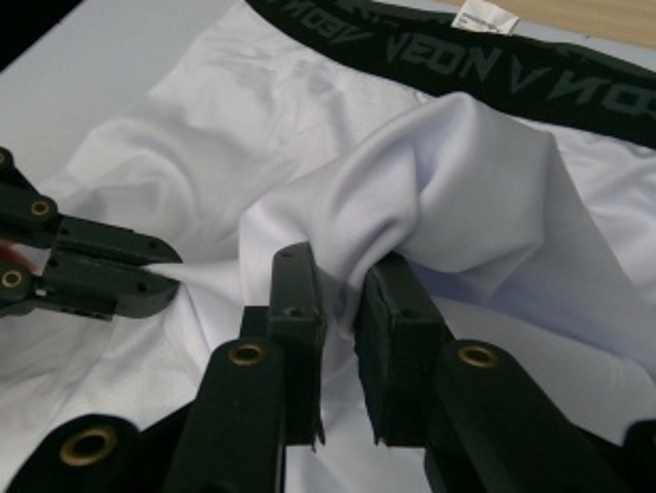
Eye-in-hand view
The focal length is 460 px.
Operator: Now determine: the black waistband at (529, 77) or the surface at (540, 268), which is farther from the camera? Answer in JSON.
Robot: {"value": "black waistband at (529, 77)"}
Operator: How much distance separates the camera from the surface at (544, 283)? In inches, please. Answer in JSON.
Robot: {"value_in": 4.8}
Operator: I need the actual distance from the small white label at (487, 15) to the black waistband at (529, 77), not the on-screen one. In inches, please. Answer in JSON.
Robot: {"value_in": 1.7}
Operator: How far from the camera would you say the small white label at (487, 15) is? In inches, please. Answer in JSON.
Robot: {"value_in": 8.9}
Operator: I need to know if the surface at (599, 64) is closer than 4 inches to the camera. Answer in JSON.
Robot: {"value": false}
Operator: farther from camera: the surface at (393, 347) or the surface at (270, 188)? Answer in JSON.
Robot: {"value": "surface at (270, 188)"}
